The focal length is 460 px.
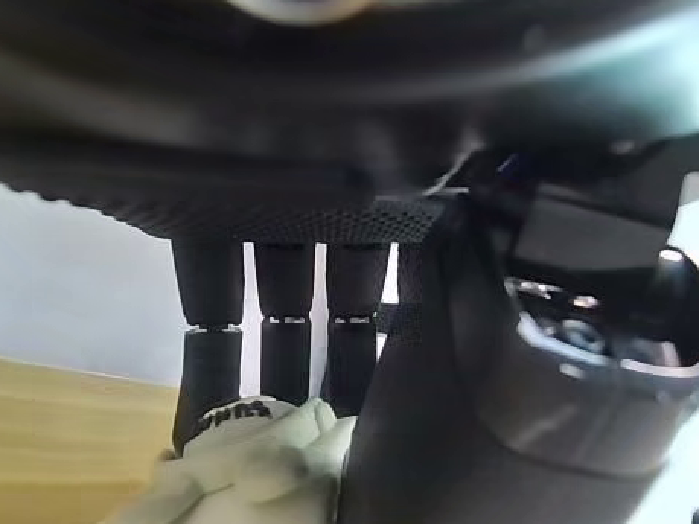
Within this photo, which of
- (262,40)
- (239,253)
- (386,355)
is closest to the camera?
(262,40)

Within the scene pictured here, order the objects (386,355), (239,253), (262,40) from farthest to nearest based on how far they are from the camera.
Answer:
(239,253) → (386,355) → (262,40)

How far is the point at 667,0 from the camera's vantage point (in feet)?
0.147

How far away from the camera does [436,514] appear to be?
0.063 meters

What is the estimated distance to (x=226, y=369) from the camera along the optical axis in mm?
133

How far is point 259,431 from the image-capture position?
0.328 feet

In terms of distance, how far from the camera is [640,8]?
0.148 ft

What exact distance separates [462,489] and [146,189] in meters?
0.060

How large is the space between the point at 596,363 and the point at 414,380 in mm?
22

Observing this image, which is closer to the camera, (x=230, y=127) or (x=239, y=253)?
(x=230, y=127)

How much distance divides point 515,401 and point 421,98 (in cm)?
3.6

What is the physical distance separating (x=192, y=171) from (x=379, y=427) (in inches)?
1.78

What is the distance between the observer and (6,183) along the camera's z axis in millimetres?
61

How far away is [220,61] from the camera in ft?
0.166

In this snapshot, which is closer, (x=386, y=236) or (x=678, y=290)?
(x=678, y=290)

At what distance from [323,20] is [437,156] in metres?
0.019

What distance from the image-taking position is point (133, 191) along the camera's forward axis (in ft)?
0.214

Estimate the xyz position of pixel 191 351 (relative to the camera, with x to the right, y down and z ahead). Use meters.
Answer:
(-0.046, 0.026, 0.133)

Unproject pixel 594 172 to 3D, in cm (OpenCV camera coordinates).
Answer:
(2.8, -1.0, 5.3)

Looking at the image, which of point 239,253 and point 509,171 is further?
point 239,253

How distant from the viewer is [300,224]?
0.279 feet

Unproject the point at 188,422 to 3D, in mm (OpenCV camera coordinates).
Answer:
(-44, 44, 122)

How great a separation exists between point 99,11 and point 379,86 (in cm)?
2.9
